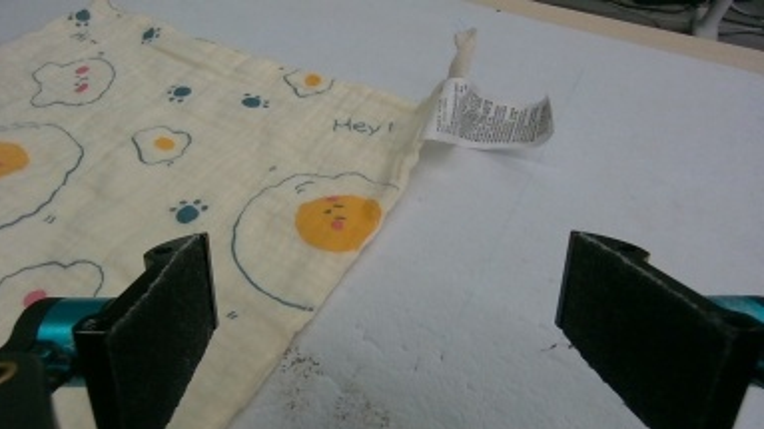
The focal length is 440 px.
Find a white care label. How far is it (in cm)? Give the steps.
Pixel: (473, 122)
Edge pixels: (433, 106), (552, 131)
Span in the image = √((552 − 433)² + (131 − 106)²) = 122 px
Real span ≈ 6.1 cm
Depth = focal length × real span / span in the image = 440 × 6.1 / 122 = 22.0 cm
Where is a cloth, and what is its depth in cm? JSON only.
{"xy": [118, 136], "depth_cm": 23.2}
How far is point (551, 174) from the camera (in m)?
0.205
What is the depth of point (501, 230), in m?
0.185
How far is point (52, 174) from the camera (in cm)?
21.4
